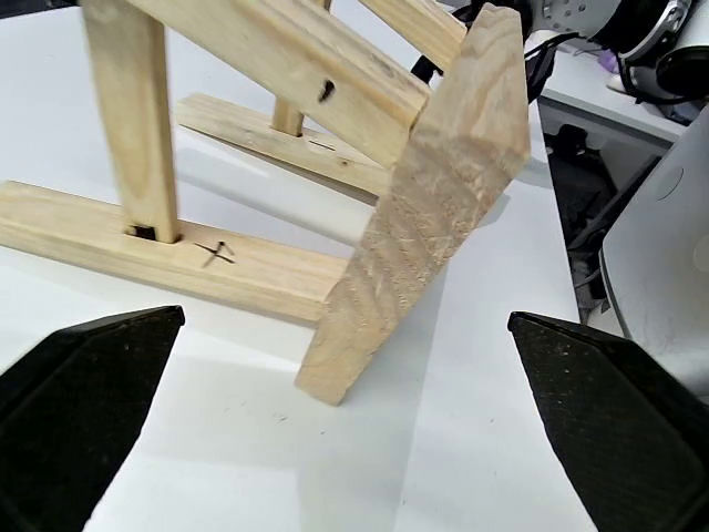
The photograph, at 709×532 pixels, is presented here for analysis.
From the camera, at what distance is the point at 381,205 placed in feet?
0.329

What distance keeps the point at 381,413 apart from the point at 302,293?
0.246 ft

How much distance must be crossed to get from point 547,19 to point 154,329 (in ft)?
1.317

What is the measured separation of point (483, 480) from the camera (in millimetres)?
165

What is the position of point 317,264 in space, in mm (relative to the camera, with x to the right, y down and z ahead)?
(-21, -15, 191)

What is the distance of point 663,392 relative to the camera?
0.056 m

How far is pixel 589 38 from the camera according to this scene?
30.7 centimetres

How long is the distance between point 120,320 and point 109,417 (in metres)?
0.020

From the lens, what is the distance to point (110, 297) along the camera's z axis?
179mm

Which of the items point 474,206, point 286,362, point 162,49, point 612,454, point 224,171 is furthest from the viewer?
point 224,171

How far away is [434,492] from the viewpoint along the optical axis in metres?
0.156

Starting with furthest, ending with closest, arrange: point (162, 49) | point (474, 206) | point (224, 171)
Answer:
point (224, 171) → point (162, 49) → point (474, 206)

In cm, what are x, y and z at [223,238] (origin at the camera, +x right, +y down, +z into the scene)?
(-7.4, -2.9, 19.0)

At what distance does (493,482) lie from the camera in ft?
0.542

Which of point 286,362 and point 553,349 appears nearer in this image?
point 553,349

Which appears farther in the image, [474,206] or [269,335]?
[269,335]

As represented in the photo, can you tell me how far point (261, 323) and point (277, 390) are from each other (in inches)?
1.59

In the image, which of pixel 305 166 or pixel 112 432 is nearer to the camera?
pixel 112 432

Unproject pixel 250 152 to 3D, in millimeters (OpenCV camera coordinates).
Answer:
(-93, -125, 304)

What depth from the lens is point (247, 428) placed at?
0.501ft

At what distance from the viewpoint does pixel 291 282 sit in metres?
0.181

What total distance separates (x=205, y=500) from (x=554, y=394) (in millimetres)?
129

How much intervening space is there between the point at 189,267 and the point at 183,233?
25 mm
